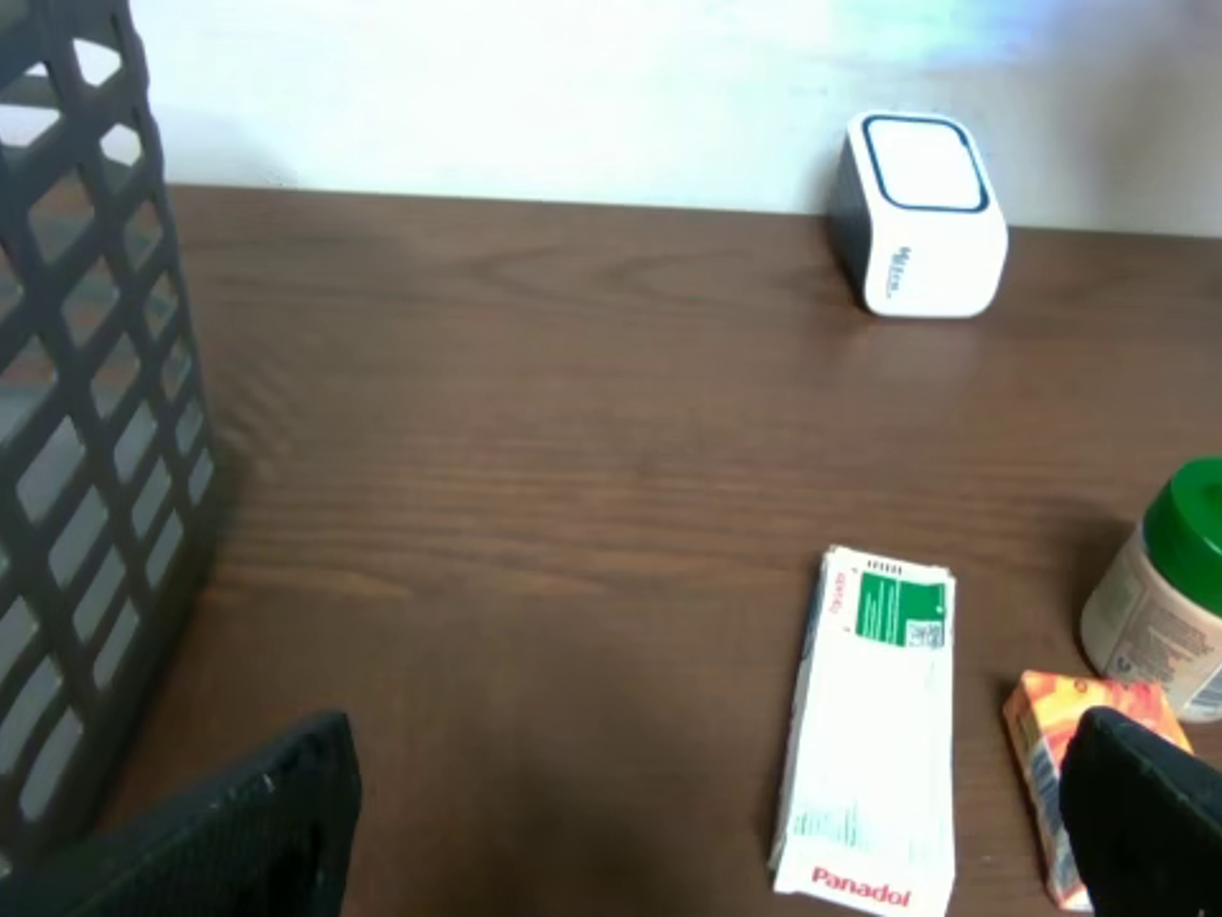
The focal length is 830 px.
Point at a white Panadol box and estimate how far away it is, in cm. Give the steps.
Pixel: (866, 811)
Edge pixels: (793, 721), (949, 743)
Size in pixels = sqrt((949 - 793)^2 + (743 - 721)^2) = 158 px
Physical size: about 5.3 cm
Distance = focal length * physical size / size in pixels = 830 * 5.3 / 158 = 27.8 cm
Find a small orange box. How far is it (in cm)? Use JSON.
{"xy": [1052, 699], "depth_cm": 28.7}
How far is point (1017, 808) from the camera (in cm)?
28.6
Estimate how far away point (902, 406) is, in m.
0.46
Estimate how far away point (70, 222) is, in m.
0.20
